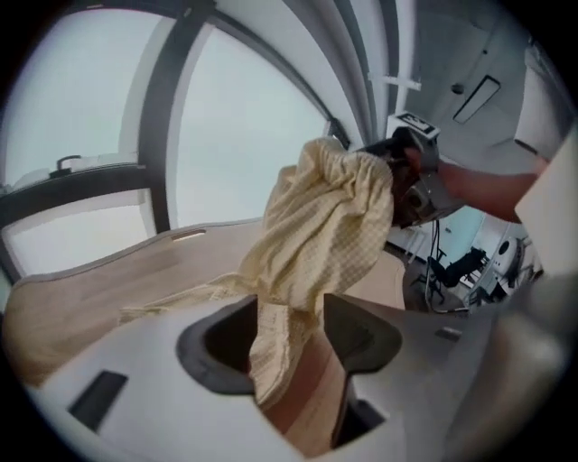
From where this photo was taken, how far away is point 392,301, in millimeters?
approximately 330 millimeters
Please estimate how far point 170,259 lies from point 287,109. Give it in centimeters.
approximately 127.7 centimeters
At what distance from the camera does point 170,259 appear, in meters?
approximately 0.285 meters
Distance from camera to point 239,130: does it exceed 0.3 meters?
yes
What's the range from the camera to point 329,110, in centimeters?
approximately 125.4 centimeters
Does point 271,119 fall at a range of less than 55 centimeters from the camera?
no
